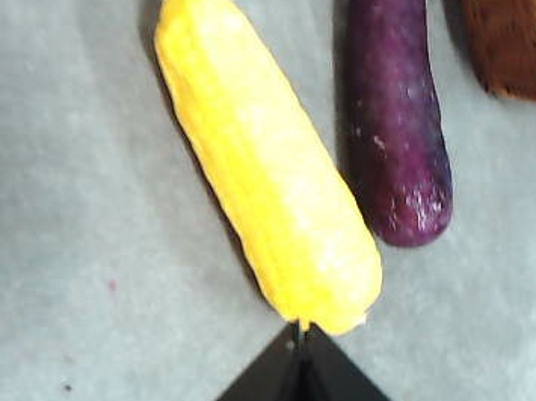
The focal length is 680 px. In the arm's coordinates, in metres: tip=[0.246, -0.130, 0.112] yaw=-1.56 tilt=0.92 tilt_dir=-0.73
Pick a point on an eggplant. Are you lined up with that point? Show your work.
Eggplant: pixel (396, 88)
Where the gripper would land if lowered vertically: (81, 365)
Error right in the image ≈ 0.114 m
Error up in the image ≈ 0.115 m
Image right, in the arm's axes = (cos(yaw), sin(yaw)) = (cos(-1.56), sin(-1.56)) = (0.011, -1.000)
Image up, in the arm's axes = (-sin(yaw), cos(yaw)) = (1.000, 0.011)
Move = error right × image right + error up × image up = 0.114 × (0.011, -1.000) + 0.115 × (1.000, 0.011) = (0.116, -0.113) m
Goal = tip + move = (0.246, -0.130) + (0.116, -0.113) = (0.362, -0.243) m
Length of the move = √(0.116² + (-0.113)²) = 0.162 m
Lined up (within 0.02 m)? 0.162 ≥ 0.02, so no
